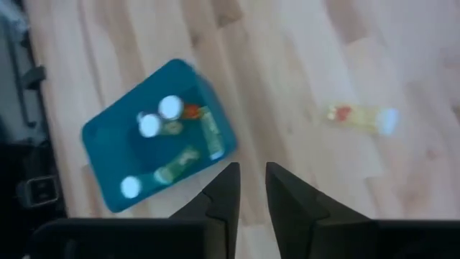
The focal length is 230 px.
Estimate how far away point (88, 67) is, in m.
0.40
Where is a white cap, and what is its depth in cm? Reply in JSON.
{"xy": [171, 104], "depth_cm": 25.8}
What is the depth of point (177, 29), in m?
0.34
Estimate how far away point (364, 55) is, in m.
0.25
